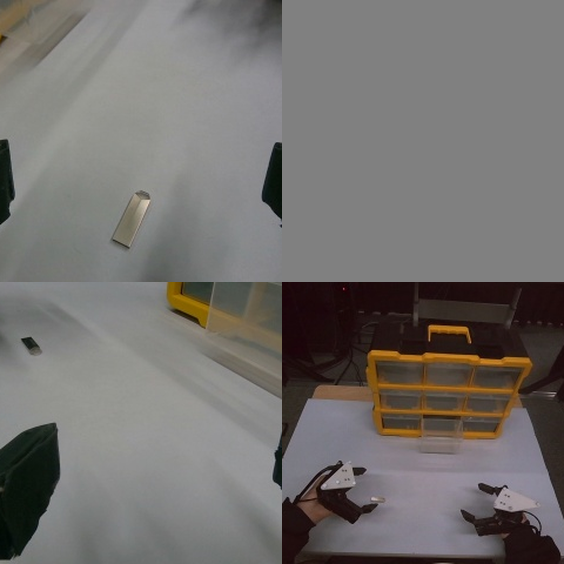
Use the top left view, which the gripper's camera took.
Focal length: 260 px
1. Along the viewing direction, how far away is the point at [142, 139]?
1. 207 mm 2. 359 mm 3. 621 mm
1.
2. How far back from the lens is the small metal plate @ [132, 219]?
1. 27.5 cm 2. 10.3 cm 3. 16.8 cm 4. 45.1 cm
3.
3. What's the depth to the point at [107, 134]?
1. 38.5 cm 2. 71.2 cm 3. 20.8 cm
3.
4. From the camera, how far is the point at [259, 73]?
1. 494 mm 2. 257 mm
2.
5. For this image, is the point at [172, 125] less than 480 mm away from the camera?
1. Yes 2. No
1.
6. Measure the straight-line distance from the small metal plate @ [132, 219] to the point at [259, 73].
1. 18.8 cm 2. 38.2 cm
1.
